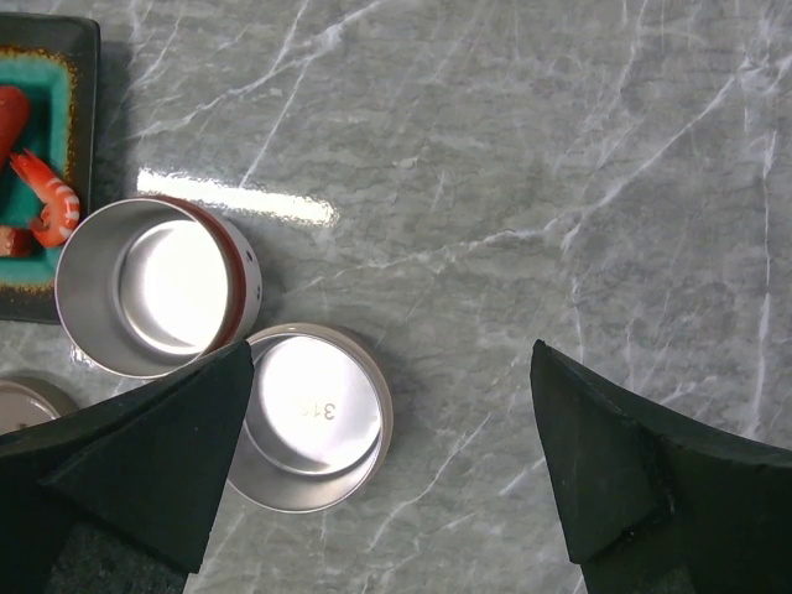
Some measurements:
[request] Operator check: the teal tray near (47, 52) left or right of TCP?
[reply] Confirmed: left.
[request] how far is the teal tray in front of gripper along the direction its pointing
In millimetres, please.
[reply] About 252 millimetres along the axis.
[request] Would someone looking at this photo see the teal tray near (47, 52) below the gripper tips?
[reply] No.
